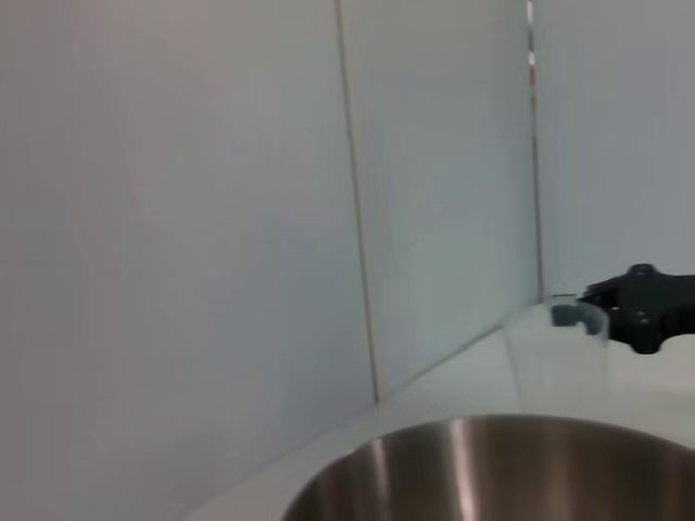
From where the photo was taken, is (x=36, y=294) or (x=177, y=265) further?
(x=177, y=265)

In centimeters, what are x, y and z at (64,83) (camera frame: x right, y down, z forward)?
(-17.0, -11.2, 41.3)

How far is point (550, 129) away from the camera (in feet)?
2.909

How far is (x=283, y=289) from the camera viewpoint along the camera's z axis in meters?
0.562

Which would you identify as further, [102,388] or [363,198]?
[363,198]

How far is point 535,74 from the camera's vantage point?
2.897 feet

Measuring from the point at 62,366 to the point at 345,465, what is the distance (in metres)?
0.196

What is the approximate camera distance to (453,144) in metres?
0.745

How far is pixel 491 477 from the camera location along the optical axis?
39.3cm

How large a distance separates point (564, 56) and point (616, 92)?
3.26 inches

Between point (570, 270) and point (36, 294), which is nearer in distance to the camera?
point (36, 294)

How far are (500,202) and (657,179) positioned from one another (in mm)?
188

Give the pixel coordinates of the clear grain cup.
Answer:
(556,352)

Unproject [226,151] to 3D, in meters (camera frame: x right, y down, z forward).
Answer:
(-0.087, -0.086, 0.507)

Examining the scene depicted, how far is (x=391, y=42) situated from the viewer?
0.648 metres

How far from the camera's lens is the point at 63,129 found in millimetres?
415

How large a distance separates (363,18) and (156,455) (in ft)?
1.372

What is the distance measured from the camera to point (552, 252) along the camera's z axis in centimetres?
92.3
